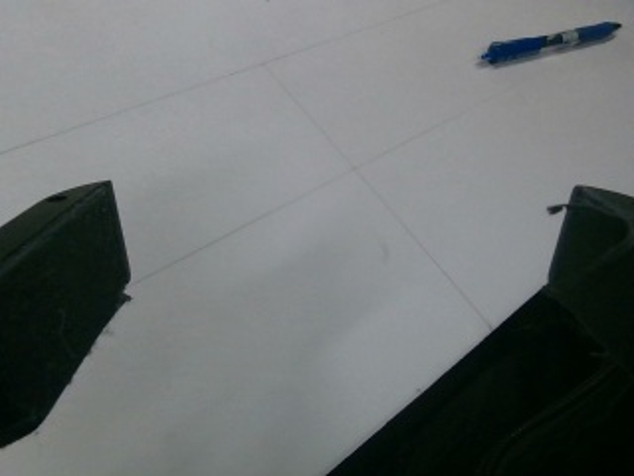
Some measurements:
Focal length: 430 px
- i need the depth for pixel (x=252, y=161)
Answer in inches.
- 9 in.
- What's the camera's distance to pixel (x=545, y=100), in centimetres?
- 30 cm.
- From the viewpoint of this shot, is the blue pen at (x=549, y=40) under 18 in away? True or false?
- True.
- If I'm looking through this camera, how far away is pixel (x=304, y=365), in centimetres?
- 18 cm.
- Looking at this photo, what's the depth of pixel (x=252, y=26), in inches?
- 11 in.
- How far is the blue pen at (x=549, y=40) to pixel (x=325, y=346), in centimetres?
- 29 cm.
